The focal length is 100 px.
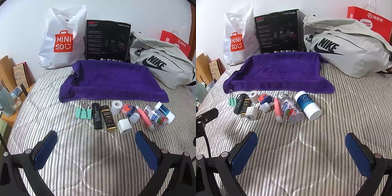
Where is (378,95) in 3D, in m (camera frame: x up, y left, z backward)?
(0.012, -0.288, -0.266)

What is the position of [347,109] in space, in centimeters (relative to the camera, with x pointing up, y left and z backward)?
(-2.9, -14.2, -25.0)

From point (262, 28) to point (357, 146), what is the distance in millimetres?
553

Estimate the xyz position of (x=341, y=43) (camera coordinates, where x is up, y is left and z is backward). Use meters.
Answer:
(0.191, -0.161, -0.296)

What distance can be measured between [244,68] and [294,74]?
229 millimetres

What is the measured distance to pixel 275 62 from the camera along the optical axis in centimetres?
44.9

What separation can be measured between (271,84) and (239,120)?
14.4 cm

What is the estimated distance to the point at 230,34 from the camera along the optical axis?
38.0cm

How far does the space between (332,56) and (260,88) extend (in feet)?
0.925

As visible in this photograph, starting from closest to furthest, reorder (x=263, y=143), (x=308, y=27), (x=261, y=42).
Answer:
(x=263, y=143) < (x=308, y=27) < (x=261, y=42)

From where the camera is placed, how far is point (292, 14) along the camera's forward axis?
1.138 ft

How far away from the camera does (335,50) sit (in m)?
0.323

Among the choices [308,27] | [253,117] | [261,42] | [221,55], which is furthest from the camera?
[221,55]

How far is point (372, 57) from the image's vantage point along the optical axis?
23.8cm

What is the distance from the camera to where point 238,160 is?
0.209ft

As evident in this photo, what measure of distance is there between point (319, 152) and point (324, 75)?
26.5 centimetres

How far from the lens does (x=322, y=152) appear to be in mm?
185

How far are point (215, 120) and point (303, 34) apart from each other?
515 millimetres

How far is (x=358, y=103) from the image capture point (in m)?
0.258

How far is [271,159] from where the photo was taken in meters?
0.186

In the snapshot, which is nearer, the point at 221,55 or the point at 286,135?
the point at 286,135

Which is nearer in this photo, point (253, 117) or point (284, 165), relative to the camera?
point (284, 165)

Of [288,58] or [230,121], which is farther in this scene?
[288,58]
